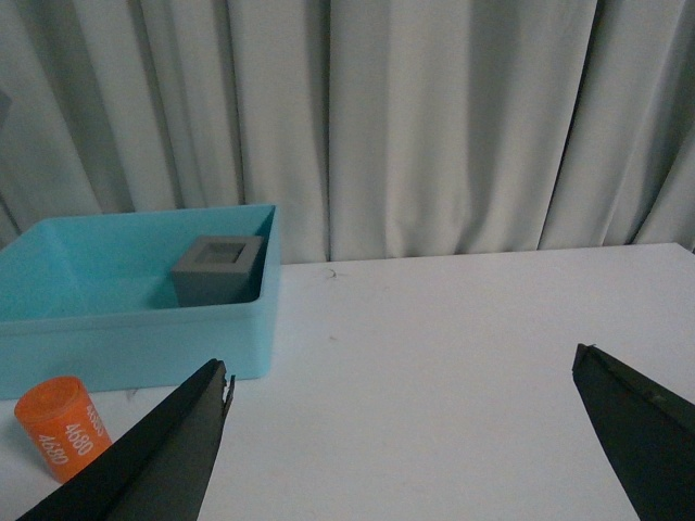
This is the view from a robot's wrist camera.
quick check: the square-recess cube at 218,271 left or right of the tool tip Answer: left
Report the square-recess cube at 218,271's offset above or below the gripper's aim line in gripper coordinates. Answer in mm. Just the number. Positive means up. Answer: -178
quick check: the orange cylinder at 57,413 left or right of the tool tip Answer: left
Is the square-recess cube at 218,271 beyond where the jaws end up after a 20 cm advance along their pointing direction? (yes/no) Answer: Yes
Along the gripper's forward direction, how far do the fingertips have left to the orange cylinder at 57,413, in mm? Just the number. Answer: 146
